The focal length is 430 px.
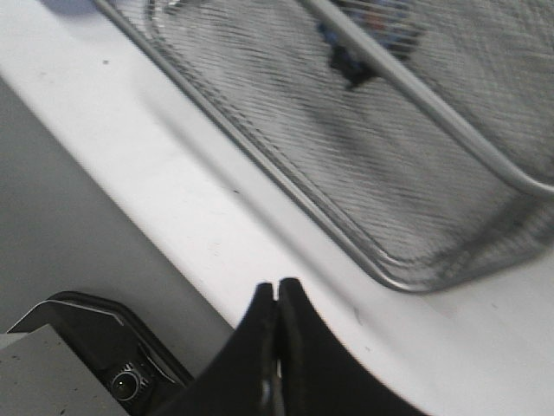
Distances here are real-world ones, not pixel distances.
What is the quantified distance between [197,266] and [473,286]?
0.588ft

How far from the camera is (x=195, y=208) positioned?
29.0 centimetres

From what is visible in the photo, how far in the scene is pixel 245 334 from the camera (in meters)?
0.084

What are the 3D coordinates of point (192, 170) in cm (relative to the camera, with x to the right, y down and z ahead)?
(-5.7, -1.9, 29.6)

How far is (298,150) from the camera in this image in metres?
0.297

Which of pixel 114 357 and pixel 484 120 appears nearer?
pixel 484 120

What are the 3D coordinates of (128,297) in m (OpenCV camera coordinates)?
(-0.351, 0.240, 1.031)

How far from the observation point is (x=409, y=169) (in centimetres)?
28.7

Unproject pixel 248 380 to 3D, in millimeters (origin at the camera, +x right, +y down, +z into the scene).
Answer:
(-4, 29, 68)

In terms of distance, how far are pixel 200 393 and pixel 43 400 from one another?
27.80 inches

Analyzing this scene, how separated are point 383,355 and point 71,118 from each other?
10.50 inches

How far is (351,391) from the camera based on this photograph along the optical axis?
0.064 m

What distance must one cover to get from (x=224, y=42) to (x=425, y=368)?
0.263 meters

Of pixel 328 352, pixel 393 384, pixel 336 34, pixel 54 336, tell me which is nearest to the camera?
pixel 328 352

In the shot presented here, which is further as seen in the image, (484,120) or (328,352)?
(484,120)

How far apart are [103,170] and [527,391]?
1.011ft

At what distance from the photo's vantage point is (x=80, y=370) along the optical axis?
0.729m

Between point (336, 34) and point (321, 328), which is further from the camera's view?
point (336, 34)

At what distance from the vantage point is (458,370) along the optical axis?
26.5 cm

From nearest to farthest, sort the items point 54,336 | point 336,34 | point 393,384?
point 336,34 < point 393,384 < point 54,336

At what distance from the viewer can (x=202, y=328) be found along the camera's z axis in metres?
1.014

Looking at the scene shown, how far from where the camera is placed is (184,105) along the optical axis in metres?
0.309

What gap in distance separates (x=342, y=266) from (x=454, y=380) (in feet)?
0.312
